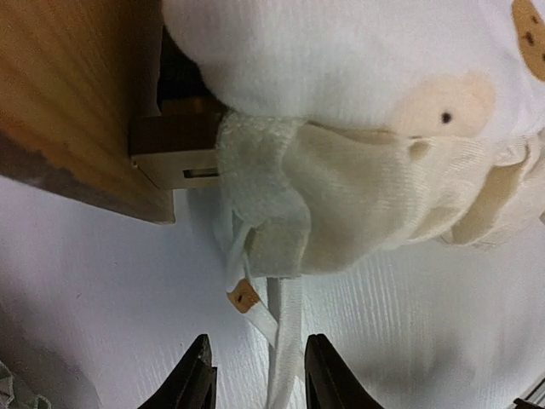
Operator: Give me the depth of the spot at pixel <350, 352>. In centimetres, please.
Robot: 16.6 cm
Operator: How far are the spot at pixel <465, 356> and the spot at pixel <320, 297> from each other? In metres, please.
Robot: 0.159 m
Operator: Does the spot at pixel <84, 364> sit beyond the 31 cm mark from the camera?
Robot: no
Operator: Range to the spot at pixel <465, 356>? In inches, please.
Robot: 7.2 in
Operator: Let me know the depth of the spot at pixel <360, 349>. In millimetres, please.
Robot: 167 mm
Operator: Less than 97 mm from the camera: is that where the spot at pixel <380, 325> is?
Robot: no
